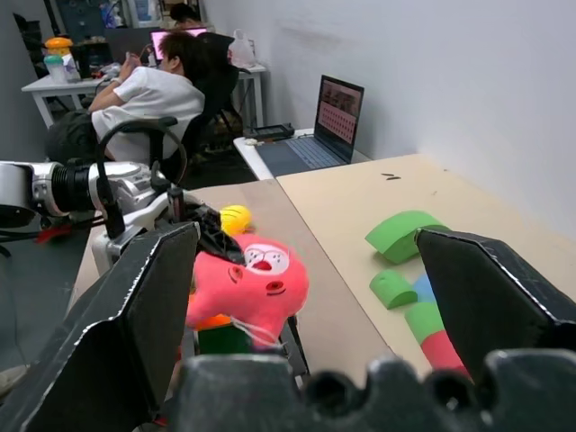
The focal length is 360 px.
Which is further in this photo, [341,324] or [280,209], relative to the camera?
[280,209]

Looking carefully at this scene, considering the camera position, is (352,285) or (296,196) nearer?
(352,285)

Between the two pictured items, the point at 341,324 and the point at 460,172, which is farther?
the point at 460,172

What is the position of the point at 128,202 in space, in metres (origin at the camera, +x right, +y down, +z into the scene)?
(-0.146, -0.011, 0.337)

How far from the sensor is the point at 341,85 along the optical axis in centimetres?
112.9

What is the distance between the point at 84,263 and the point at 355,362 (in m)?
0.426

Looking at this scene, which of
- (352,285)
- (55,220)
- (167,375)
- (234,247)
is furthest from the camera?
(352,285)

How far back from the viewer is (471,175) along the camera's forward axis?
0.759m

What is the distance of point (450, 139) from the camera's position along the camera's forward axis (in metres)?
0.802

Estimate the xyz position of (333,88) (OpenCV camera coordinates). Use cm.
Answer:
(17.0, -41.6, 118.2)

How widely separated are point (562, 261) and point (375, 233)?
11.27 inches

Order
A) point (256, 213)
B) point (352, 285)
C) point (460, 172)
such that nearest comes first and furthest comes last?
point (352, 285) → point (256, 213) → point (460, 172)

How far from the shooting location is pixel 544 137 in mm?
594

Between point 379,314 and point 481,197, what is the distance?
0.421 m

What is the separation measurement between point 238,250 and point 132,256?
0.251 m

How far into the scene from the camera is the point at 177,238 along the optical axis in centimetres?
8.7

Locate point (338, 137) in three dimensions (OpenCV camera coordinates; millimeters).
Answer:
(183, -247, 1152)

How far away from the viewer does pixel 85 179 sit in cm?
38.1

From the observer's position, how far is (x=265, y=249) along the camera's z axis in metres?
0.330

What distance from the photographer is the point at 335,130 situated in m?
1.180

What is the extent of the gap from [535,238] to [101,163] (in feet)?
2.151

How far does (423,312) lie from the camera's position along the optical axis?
0.432 meters

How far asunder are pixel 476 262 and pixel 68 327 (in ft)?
0.259
